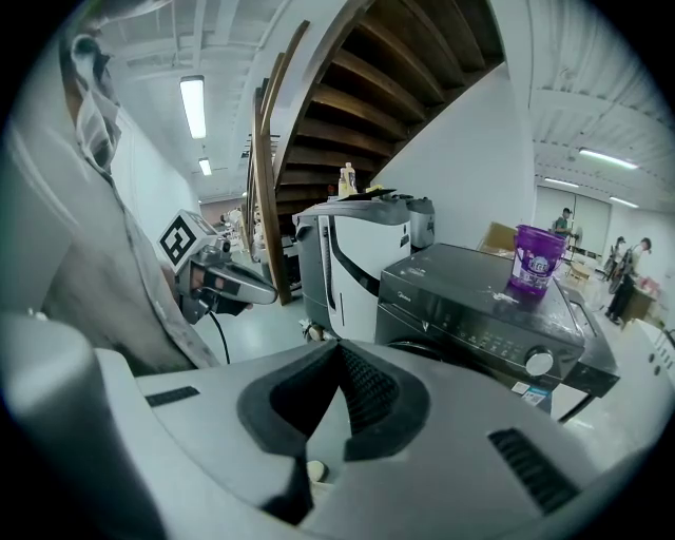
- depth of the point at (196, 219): 7.4 in
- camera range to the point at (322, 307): 42.9 in
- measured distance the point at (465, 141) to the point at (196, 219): 79.5 in
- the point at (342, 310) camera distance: 37.9 in
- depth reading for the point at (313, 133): 42.6 in
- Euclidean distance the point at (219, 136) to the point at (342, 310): 133.0 in
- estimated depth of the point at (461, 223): 53.3 in
